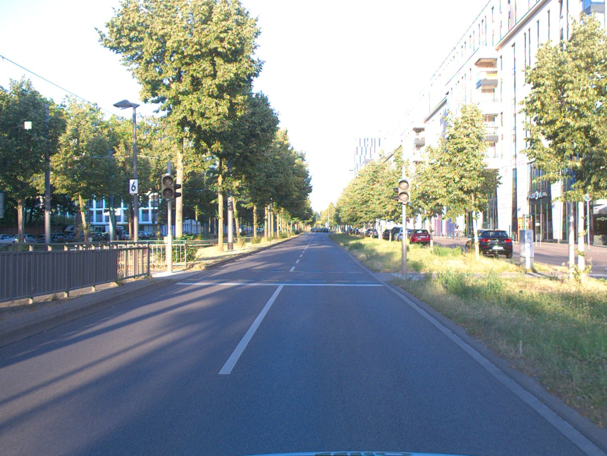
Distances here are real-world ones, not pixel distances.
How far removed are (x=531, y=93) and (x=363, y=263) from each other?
14759 mm

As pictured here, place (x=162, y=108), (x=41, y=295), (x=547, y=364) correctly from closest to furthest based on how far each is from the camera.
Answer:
(x=547, y=364), (x=41, y=295), (x=162, y=108)

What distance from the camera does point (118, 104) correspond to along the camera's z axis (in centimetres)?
1669

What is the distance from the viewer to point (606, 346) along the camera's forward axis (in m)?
6.66

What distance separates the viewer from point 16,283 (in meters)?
9.78

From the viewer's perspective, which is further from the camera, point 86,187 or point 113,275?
point 86,187

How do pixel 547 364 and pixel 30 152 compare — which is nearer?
pixel 547 364

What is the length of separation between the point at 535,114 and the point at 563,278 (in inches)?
201

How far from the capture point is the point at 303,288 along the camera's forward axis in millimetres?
16006

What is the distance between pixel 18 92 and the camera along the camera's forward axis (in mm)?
34556

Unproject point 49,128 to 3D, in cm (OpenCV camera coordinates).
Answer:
(-1474, -550, 3624)

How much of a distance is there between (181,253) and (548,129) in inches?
574

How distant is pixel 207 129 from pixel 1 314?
14248mm

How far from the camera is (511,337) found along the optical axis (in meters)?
7.92

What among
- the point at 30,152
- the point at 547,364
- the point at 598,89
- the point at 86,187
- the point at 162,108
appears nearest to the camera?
the point at 547,364

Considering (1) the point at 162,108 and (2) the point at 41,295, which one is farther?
(1) the point at 162,108

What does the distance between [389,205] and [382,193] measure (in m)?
8.78

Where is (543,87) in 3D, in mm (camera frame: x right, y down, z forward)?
(5558, -3096, 13955)

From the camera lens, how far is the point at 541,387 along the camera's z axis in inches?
226

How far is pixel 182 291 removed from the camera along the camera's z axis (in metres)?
15.2

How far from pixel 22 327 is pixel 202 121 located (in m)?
14.9

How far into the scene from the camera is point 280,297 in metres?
13.8

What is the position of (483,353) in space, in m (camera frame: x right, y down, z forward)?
(2.21, 1.47, 7.44)
